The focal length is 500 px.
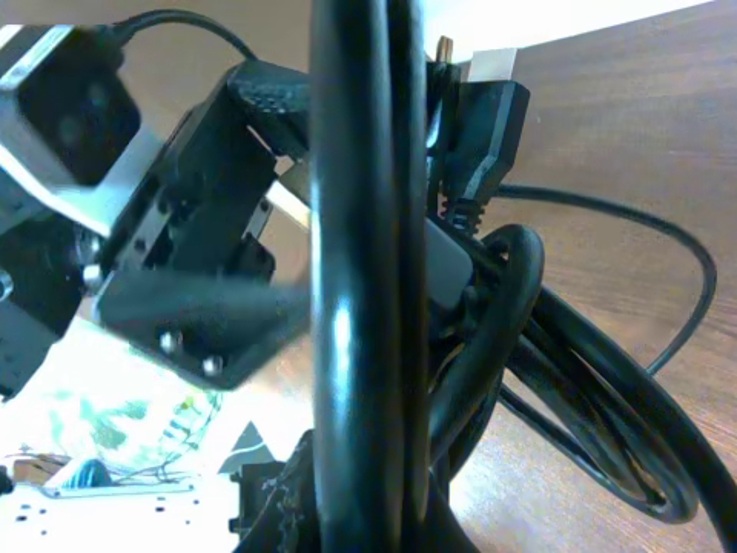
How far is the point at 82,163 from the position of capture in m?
0.178

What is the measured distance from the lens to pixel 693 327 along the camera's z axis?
16.42 inches

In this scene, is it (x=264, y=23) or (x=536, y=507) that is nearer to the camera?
(x=536, y=507)

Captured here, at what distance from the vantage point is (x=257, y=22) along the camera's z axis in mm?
898

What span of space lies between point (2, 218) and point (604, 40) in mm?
773

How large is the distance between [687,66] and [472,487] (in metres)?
0.537

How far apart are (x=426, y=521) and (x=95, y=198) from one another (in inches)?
6.87

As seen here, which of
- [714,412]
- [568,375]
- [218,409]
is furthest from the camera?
[218,409]

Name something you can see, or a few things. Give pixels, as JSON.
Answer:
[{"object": "moulded connector", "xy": [475, 129]}, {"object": "cables", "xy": [361, 231]}]

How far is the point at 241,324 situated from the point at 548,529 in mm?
368

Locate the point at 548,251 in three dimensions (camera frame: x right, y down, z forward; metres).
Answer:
(0.211, -0.029, 0.581)

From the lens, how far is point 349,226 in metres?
0.062

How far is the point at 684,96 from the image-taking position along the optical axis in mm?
558

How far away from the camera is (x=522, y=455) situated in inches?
18.45

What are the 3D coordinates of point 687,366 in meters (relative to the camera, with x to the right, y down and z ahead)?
(0.261, 0.074, 0.404)

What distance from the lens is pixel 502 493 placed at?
1.520 feet

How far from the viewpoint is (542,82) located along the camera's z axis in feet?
2.548

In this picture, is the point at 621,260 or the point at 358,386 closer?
the point at 358,386
